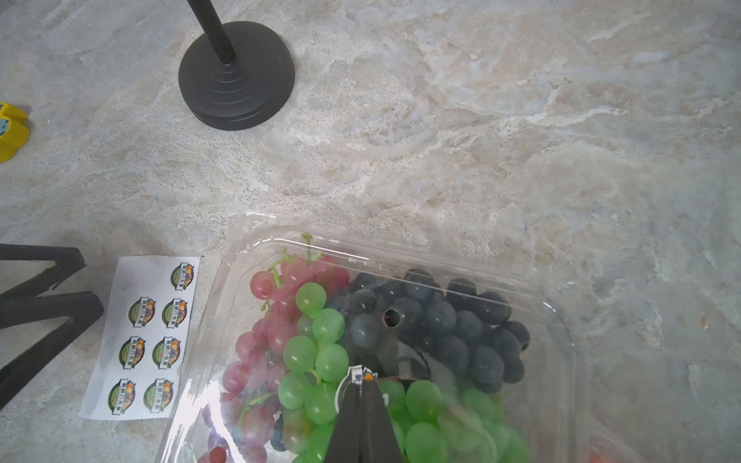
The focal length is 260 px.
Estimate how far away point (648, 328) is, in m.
0.20
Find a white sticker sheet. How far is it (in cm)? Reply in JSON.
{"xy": [120, 361], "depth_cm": 21.2}
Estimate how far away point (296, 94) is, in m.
0.27
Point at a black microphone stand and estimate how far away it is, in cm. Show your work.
Pixel: (236, 76)
Edge pixels: (181, 60), (295, 74)
Span in the image = √((295 - 181)² + (74 - 60)²) = 115 px
Physical span ≈ 11.7 cm
Distance = focal length × physical span / span in the image = 260 × 11.7 / 115 = 26.5 cm
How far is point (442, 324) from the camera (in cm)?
14.8
